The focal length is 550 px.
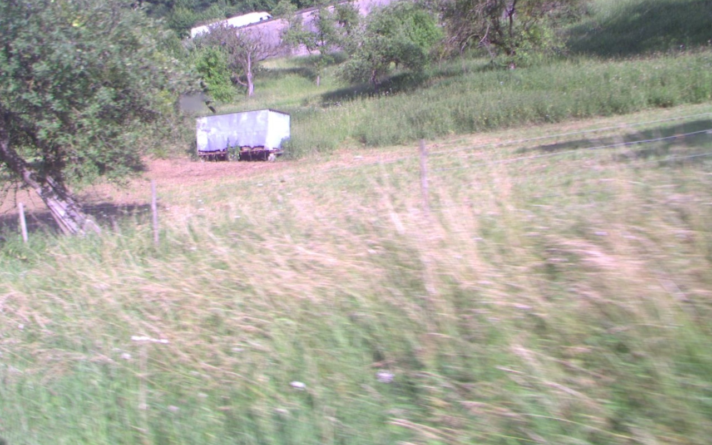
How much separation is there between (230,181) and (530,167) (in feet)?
44.5

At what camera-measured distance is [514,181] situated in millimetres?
12125

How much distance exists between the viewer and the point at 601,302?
3.74 meters

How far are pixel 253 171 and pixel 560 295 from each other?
22.6 metres

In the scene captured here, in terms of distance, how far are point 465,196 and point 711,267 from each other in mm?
7648

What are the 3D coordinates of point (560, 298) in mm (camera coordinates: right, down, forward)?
(1285, 459, 3531)

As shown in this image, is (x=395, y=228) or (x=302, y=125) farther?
(x=302, y=125)

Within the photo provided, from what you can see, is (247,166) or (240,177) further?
(247,166)

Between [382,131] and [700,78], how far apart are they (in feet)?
43.7

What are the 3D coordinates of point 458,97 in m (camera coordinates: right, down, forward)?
(5.15, -6.06, 27.86)

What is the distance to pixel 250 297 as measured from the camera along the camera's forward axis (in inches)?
185

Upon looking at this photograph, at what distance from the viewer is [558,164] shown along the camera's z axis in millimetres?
13066

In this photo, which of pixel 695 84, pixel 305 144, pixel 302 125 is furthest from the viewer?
pixel 302 125

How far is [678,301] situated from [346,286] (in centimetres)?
215

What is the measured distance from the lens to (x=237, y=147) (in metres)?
28.4

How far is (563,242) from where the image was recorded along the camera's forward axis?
4810 mm

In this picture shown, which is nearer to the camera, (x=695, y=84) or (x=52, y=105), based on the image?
(x=52, y=105)

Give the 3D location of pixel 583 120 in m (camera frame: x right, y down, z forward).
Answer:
(9.35, -4.05, 23.06)

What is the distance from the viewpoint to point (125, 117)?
1124 centimetres

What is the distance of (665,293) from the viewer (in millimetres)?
3491

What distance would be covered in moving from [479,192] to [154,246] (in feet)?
21.6

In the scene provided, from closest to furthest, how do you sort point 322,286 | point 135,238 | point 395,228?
point 322,286, point 395,228, point 135,238

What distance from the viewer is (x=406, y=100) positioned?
3153 cm
